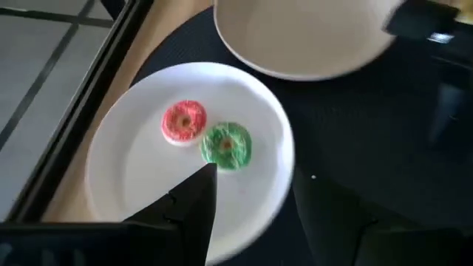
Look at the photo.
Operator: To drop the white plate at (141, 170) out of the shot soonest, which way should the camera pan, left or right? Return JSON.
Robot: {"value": "right"}
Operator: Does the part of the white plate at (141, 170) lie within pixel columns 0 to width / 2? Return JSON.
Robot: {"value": "yes"}
